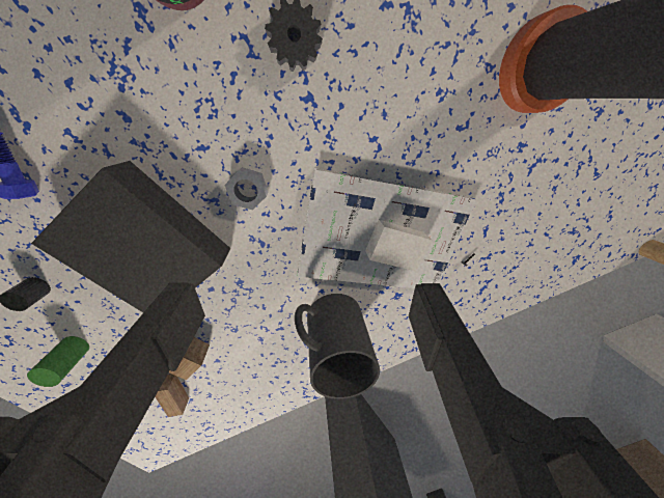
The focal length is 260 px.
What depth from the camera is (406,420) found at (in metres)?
1.643

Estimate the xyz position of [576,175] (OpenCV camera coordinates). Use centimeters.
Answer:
(32.2, -9.6, 34.4)

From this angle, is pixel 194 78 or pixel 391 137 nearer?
pixel 194 78

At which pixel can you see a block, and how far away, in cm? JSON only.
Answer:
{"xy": [397, 245], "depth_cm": 31.4}

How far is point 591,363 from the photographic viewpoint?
1604 millimetres

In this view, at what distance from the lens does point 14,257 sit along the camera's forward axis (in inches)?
11.99

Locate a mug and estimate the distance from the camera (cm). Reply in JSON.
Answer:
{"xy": [334, 337], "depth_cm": 30.8}

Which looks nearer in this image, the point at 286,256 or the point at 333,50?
the point at 333,50

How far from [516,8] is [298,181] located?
0.273 m

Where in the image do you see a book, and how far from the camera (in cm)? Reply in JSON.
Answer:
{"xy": [355, 221], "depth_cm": 32.0}

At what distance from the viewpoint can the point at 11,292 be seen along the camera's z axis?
292 mm

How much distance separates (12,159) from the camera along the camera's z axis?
254 millimetres

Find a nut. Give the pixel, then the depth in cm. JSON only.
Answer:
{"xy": [240, 196], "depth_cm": 29.3}

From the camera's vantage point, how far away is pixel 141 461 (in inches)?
20.09

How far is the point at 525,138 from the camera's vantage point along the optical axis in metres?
0.313

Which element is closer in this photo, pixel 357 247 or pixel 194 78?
pixel 194 78

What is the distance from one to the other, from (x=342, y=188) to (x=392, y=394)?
1548 mm

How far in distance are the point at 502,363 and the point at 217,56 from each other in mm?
1858

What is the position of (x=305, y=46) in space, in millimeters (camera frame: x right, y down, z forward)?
(-23, -178, 229)

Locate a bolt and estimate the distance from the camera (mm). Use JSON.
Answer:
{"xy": [14, 176], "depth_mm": 253}

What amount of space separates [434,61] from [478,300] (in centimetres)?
34.4

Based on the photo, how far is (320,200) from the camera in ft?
0.995

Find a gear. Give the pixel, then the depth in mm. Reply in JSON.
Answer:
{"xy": [293, 24], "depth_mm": 222}
